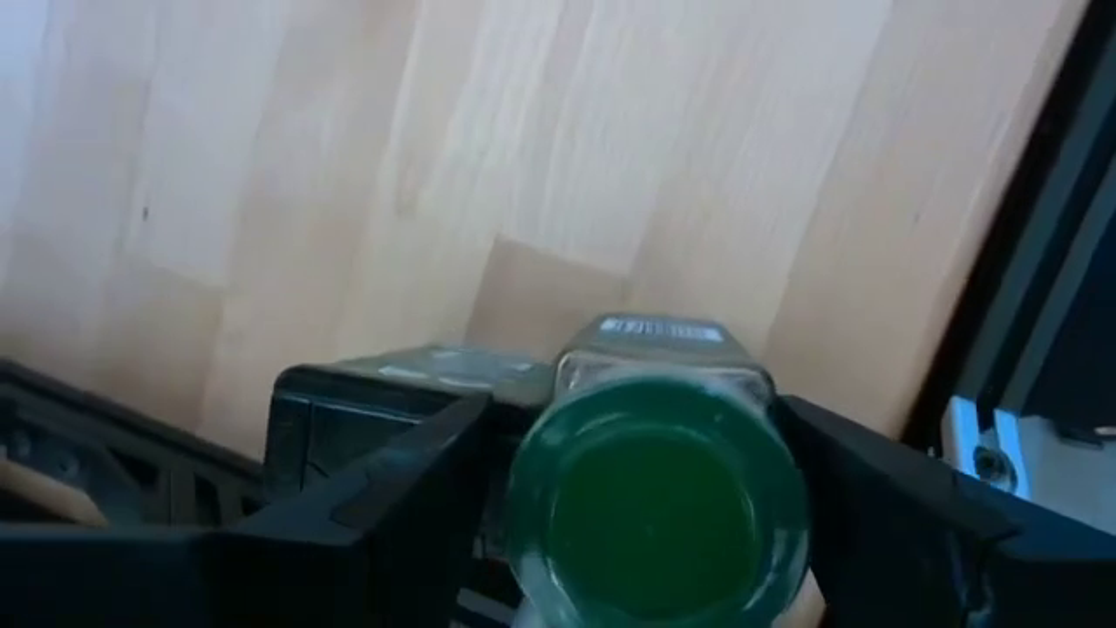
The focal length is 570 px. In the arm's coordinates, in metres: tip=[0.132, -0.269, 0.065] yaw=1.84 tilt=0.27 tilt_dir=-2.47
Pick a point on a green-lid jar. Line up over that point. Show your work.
Green-lid jar: at (661, 494)
Spot straight below the gripper: (615, 418)
Error right in the image ≈ 0.007 m
Error up in the image ≈ -0.001 m
Image right, in the arm's axes = (cos(yaw), sin(yaw)) = (cos(1.84), sin(1.84)) = (-0.266, 0.964)
Image up, in the arm's axes = (-sin(yaw), cos(yaw)) = (-0.964, -0.266)
Move = error right × image right + error up × image up = 0.007 × (-0.266, 0.964) + (-0.001) × (-0.964, -0.266) = (-0.001, 0.007) m
New position = tip + move = (0.132, -0.269) + (-0.001, 0.007) = (0.131, -0.262) m
Length of the move = √((-0.001)² + 0.007²) = 0.007 m
Lined up before the move (within 0.02 m)? 0.007 < 0.02, so yes
